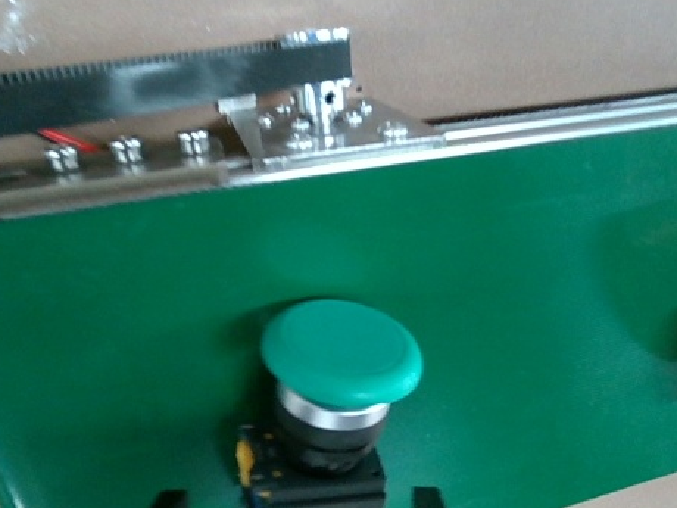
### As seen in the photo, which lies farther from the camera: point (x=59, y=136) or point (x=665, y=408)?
Point (x=665, y=408).

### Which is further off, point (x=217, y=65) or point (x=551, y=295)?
Point (x=551, y=295).

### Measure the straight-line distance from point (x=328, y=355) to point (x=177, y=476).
Around 63 millimeters.

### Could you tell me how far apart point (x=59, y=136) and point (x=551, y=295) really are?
Around 149 millimeters.

